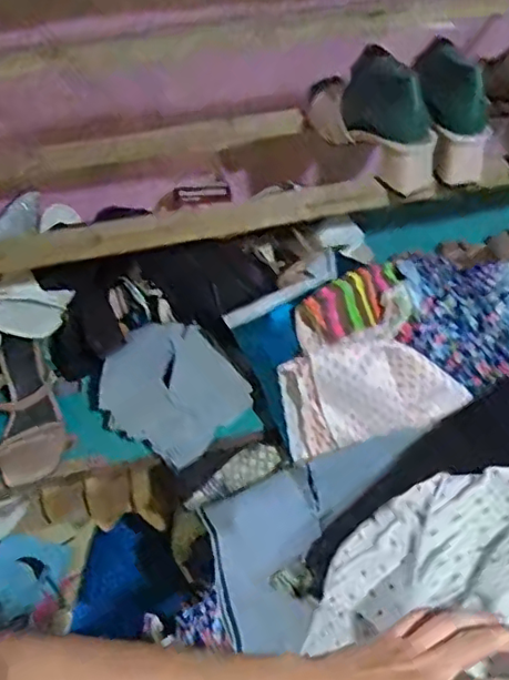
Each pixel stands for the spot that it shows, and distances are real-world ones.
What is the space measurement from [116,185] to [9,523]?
613 millimetres

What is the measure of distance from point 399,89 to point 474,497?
0.436 m

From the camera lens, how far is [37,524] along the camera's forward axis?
4.166 feet

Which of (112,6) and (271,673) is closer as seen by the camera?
(271,673)

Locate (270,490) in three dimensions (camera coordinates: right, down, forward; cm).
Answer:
(2.1, 20.2, 85.2)

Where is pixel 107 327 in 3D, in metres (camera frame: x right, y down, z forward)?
(-0.209, -0.016, 0.925)

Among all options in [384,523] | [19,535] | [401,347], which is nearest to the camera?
[384,523]

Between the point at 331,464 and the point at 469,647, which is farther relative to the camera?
the point at 331,464

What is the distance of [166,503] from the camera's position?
1179 millimetres

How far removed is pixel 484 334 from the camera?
798 mm

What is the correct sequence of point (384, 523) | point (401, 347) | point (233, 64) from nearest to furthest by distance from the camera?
point (384, 523) < point (401, 347) < point (233, 64)

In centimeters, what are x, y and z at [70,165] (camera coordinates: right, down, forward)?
(-24.7, -23.3, 89.3)

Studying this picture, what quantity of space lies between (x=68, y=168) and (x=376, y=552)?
0.639 m

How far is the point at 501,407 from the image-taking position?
2.604ft

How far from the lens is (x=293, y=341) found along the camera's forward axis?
78.5 centimetres

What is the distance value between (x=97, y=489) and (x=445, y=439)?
0.681m

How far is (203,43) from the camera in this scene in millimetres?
844

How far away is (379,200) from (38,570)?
40.07 inches

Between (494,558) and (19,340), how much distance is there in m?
0.639

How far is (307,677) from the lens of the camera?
0.388 metres

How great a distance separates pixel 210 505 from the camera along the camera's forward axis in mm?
906

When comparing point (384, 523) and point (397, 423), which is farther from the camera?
point (397, 423)

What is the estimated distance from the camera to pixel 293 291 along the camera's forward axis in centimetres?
78.8
